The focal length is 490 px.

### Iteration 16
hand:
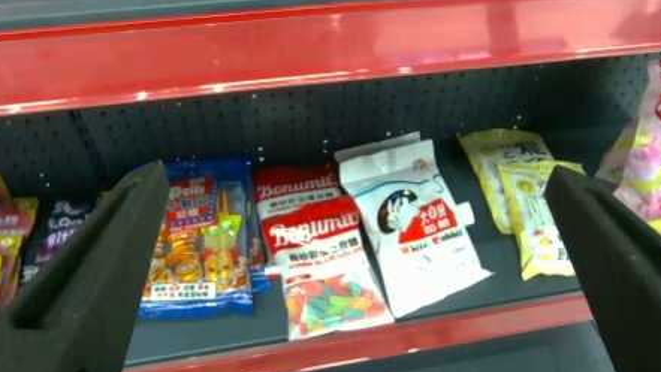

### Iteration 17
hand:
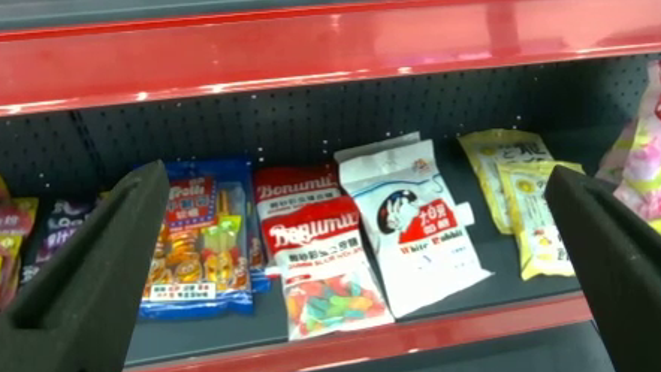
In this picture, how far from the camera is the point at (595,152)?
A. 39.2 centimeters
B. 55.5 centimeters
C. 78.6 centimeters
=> C
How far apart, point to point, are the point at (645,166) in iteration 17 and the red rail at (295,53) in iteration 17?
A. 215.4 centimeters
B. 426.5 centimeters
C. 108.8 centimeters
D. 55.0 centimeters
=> D
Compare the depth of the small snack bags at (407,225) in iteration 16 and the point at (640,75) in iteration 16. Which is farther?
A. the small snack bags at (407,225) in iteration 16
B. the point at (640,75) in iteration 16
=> B
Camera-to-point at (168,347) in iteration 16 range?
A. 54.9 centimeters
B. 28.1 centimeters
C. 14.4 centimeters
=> A
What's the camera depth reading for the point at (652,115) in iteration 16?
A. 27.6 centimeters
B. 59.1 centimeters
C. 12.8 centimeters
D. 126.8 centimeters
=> B
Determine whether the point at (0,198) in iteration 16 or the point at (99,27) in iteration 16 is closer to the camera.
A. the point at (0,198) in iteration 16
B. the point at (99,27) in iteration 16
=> B
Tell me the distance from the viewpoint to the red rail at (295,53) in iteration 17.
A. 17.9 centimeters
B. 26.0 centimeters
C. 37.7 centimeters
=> B
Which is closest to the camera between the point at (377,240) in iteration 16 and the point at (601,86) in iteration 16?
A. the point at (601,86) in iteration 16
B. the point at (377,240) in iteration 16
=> B
